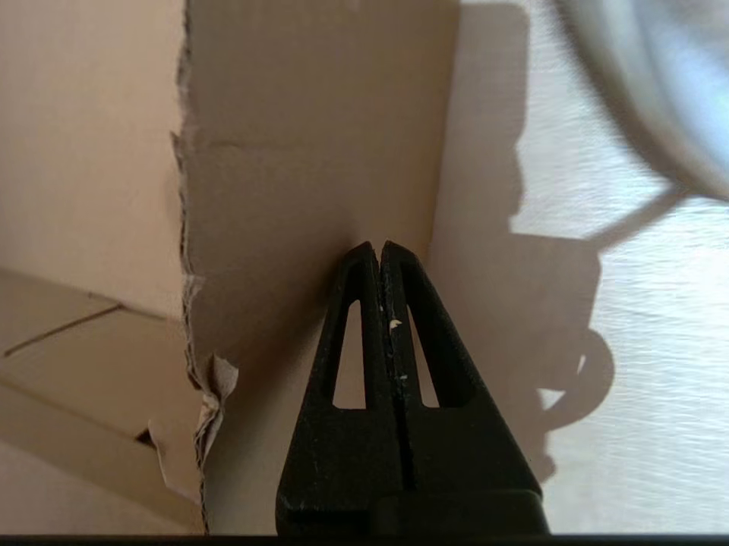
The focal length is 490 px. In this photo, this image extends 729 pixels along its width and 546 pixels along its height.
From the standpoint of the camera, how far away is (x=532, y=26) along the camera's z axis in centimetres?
16.2

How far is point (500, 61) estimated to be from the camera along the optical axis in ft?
0.552

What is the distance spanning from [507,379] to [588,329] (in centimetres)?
3.6

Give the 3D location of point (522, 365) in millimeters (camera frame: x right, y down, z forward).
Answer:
(61, 36, 192)

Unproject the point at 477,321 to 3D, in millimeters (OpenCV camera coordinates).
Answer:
(44, 19, 194)

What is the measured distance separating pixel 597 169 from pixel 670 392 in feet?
0.268

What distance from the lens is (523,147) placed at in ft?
0.564

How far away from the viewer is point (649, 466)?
183 millimetres

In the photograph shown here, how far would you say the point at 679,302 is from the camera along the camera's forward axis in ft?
0.544

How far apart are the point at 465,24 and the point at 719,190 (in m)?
0.096

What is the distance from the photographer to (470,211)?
18.5 cm

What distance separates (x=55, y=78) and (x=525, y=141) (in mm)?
230

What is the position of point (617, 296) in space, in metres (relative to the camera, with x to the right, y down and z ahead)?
(0.087, 0.008, 0.173)

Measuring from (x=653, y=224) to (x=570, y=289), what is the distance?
0.033 meters

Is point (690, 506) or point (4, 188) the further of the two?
point (4, 188)

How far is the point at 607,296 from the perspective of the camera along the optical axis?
174 millimetres

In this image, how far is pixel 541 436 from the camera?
7.70 inches

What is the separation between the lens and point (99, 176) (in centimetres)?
24.6

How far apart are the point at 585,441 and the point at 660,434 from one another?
0.025 m

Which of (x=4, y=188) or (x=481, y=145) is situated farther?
(x=4, y=188)

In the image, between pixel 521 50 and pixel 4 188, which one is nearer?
pixel 521 50
